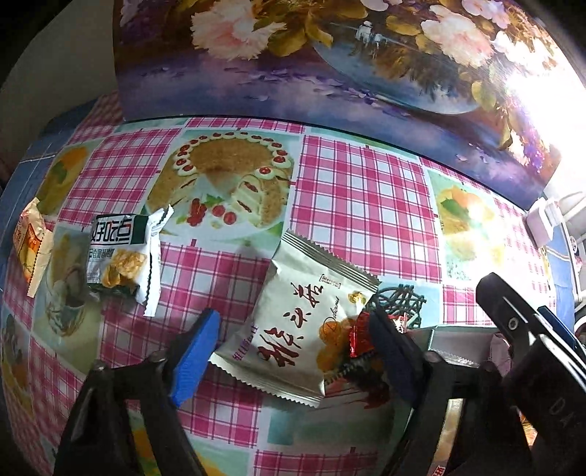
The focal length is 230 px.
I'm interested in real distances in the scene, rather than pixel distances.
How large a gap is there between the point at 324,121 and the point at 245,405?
0.785 feet

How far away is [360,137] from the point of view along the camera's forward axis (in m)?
0.197

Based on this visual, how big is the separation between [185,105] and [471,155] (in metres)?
0.319

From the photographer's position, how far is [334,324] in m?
0.113

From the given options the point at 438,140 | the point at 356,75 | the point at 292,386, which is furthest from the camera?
the point at 438,140

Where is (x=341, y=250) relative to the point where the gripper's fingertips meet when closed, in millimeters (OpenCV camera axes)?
(34, -35, 18)

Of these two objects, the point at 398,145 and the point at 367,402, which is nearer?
the point at 367,402

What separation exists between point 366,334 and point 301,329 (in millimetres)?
39

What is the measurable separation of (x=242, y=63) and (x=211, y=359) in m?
0.231

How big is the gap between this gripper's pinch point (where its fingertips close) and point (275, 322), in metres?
0.022

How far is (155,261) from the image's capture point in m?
0.116

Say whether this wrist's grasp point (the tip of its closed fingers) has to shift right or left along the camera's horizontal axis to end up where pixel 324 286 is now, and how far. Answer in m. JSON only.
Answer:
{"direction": "right", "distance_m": 0.018}

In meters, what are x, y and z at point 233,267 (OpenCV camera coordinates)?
(-0.037, 0.010, 0.139)

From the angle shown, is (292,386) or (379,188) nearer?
(292,386)

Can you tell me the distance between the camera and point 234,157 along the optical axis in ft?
0.564

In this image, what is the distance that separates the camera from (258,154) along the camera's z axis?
0.572 feet

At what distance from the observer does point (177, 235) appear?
0.143 m

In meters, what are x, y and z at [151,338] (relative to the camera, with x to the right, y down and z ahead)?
(-0.091, 0.056, 0.117)

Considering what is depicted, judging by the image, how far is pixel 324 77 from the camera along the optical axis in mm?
154

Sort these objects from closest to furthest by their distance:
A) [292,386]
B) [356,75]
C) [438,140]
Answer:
1. [292,386]
2. [356,75]
3. [438,140]

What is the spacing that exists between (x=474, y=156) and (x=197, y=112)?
311 millimetres

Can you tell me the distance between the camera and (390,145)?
19.8 cm

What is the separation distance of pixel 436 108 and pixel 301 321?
0.224 meters

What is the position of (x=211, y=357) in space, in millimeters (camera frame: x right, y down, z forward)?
(-42, 55, 102)

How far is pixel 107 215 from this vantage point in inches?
4.54

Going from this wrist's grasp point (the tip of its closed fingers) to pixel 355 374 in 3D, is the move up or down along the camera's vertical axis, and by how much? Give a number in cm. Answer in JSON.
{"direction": "down", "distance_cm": 4.1}
